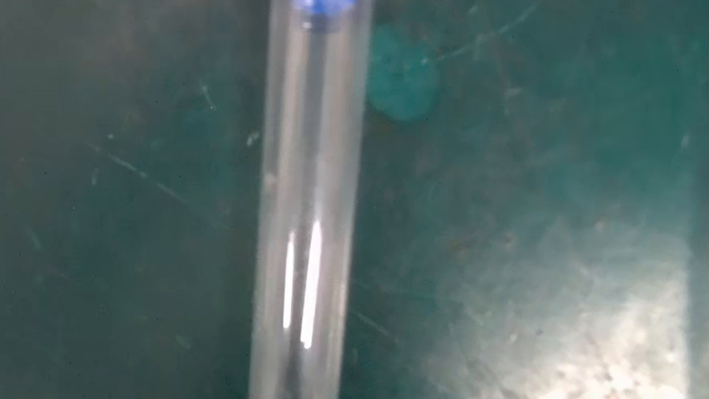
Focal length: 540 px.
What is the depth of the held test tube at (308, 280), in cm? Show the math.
True size ≈ 1.5 cm
Edge pixels: (255, 277), (348, 283)
Size in the image = sqrt((348 - 255)^2 + (283 - 277)^2) = 93 px
Depth = focal length * true size / size in the image = 540 * 1.5 / 93 = 8.7 cm
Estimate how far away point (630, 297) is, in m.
0.081
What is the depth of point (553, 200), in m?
0.082
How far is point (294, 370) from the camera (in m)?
0.084
